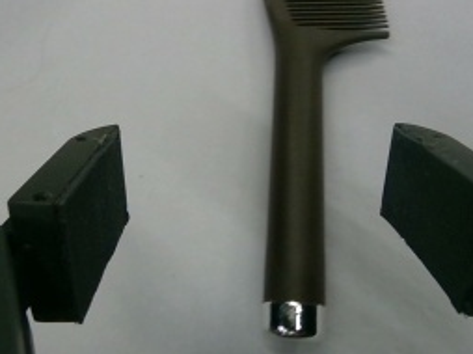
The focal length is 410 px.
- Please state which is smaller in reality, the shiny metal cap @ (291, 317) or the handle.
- the shiny metal cap
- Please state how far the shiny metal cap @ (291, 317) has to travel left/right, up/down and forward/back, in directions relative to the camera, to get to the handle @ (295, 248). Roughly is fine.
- right by 2 mm, then up by 19 mm, then forward by 7 mm
